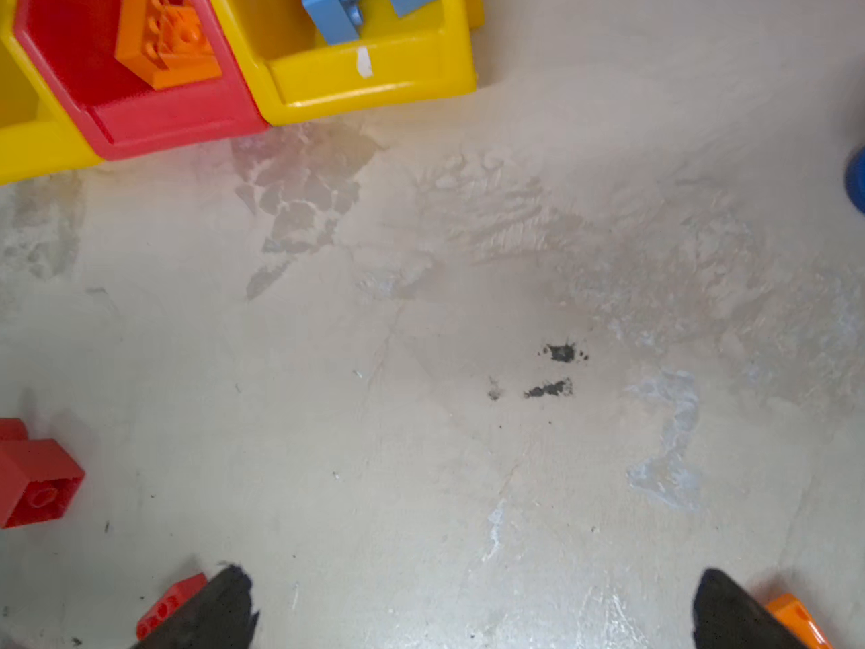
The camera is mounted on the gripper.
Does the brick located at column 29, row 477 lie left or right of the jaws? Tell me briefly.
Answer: It's left for the brick located at column 29, row 477.
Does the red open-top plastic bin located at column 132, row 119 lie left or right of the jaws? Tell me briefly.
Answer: It's left for the red open-top plastic bin.
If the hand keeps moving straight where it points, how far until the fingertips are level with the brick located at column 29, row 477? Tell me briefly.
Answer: The brick located at column 29, row 477: 14.4 centimetres.
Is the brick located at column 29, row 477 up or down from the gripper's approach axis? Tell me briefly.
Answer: Move down.
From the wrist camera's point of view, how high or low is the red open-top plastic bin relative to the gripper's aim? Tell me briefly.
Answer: 7.9 centimetres up in the tool frame.
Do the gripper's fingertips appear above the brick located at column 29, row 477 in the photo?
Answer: No.
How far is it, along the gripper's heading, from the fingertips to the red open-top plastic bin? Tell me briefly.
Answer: Estimated 23.2 centimetres.
